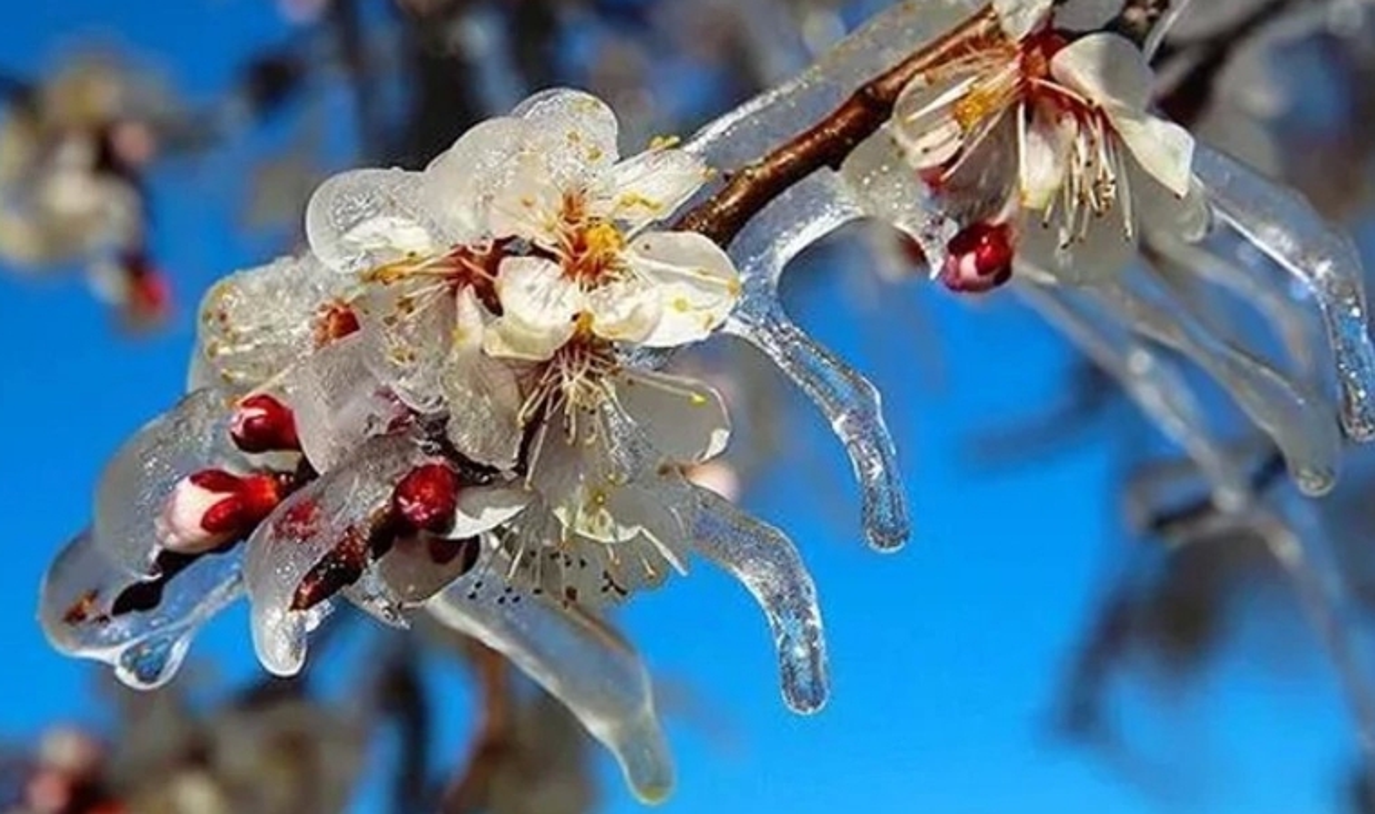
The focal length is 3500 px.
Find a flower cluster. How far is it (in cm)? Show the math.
Location: (445, 427)
Endpoints: (44, 596), (739, 297)
Size in pixels = √((739 − 44)² + (596 − 297)²) = 757 px
Actual size ≈ 6.3 cm
Distance = focal length × actual size / size in pixels = 3500 × 6.3 / 757 = 29.1 cm
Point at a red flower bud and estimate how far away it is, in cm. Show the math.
Location: (216, 509)
Endpoints: (156, 530), (281, 485)
Size in pixels = √((281 − 156)² + (530 − 485)²) = 133 px
Actual size ≈ 1.1 cm
Distance = focal length × actual size / size in pixels = 3500 × 1.1 / 133 = 28.9 cm
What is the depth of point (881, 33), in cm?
32.5
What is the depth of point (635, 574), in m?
0.301
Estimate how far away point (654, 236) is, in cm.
29.1
